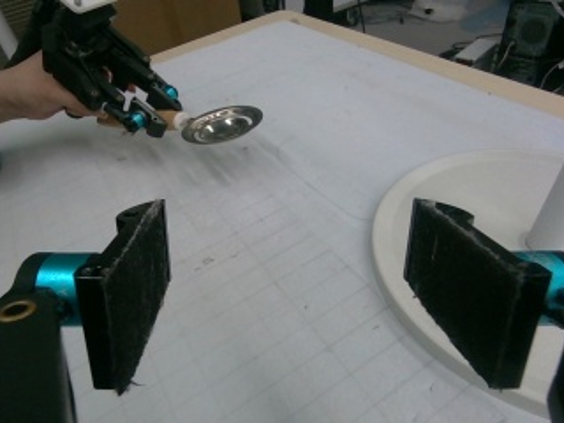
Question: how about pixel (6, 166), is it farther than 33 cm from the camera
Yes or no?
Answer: yes

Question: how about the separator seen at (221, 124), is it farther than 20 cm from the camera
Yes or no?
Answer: yes

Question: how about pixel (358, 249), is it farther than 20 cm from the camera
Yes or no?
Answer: yes

